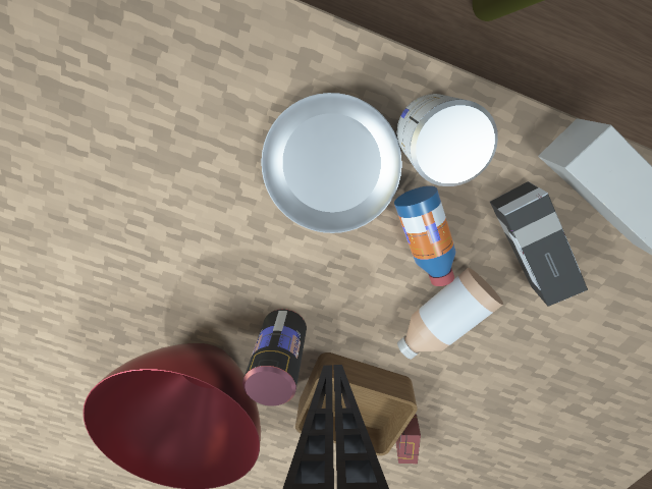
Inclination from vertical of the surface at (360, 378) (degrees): 0
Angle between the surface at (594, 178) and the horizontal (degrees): 0
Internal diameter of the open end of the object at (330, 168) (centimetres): 16.0
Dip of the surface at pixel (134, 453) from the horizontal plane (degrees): 73
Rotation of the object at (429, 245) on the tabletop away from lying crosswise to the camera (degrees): 67
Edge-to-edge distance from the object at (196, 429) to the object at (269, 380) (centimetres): 1.3
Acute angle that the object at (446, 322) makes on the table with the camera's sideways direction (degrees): 51
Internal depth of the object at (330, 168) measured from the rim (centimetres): 1.6
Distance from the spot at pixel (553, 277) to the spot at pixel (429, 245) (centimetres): 15.7
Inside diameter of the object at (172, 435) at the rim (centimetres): 23.5
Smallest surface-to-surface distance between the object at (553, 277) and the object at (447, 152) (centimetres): 8.2
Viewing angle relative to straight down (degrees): 26
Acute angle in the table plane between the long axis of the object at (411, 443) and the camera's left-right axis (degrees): 88
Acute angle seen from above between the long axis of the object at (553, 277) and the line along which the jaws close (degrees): 58
